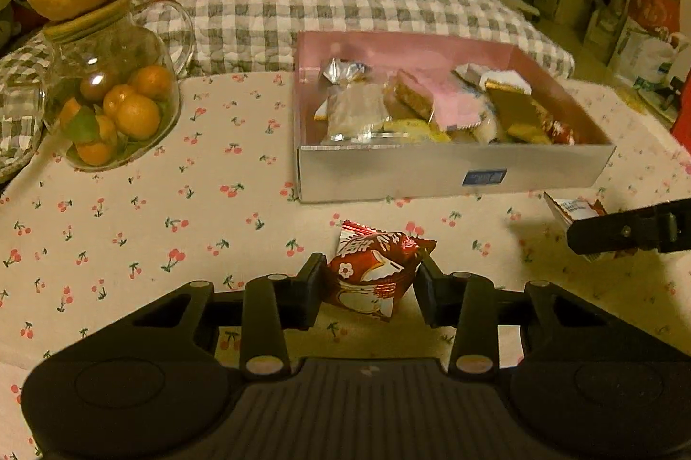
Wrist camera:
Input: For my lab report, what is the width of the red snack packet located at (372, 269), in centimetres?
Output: It measures about 3.1cm.
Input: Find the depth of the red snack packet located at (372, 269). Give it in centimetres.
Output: It's roughly 13.0cm from the lens.
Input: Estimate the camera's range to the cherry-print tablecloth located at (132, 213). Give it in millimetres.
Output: Its depth is about 213mm.
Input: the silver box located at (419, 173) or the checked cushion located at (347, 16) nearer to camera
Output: The silver box is closest.
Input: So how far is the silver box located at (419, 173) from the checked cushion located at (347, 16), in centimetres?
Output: Approximately 23.4cm.
